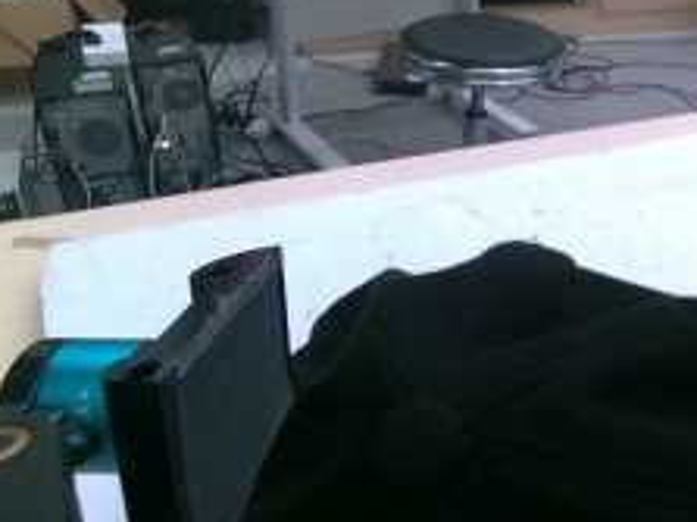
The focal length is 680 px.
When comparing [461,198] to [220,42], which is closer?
[461,198]

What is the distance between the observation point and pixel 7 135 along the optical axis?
6.453 ft

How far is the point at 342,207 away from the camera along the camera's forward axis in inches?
17.34

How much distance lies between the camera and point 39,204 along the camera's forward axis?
154.4 cm

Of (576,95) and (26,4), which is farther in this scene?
(576,95)

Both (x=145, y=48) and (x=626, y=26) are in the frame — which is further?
(x=626, y=26)

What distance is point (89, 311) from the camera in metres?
0.359

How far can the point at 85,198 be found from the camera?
1412mm

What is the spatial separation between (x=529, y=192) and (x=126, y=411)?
1.357 feet

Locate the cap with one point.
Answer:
(539,448)

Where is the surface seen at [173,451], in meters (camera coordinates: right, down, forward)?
(-0.017, 0.019, 0.071)

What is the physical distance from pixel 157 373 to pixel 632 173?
0.468m

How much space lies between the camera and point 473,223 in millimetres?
421

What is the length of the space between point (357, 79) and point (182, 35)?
80.1cm

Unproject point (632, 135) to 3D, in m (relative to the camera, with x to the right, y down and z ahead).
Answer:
(0.245, -0.108, 0.554)

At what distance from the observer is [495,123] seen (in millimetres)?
1899

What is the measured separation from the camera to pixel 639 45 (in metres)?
2.692

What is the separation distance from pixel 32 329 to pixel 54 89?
1107mm
